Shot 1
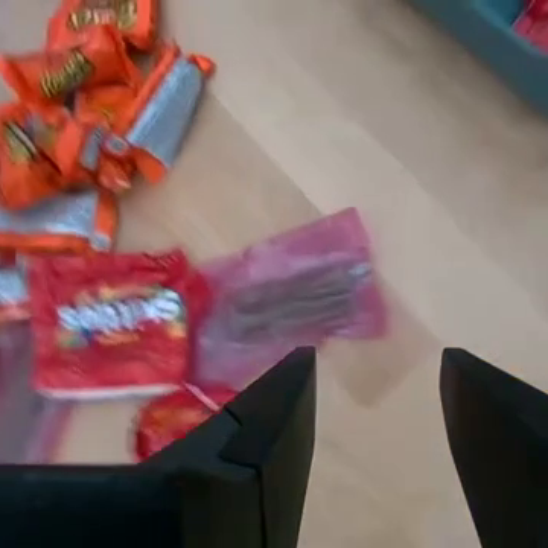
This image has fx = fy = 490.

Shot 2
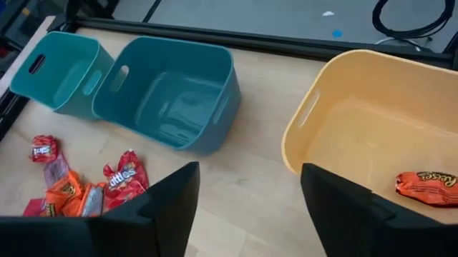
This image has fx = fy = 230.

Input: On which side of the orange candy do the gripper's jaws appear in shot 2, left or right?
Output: Left.
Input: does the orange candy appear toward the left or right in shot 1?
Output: Left.
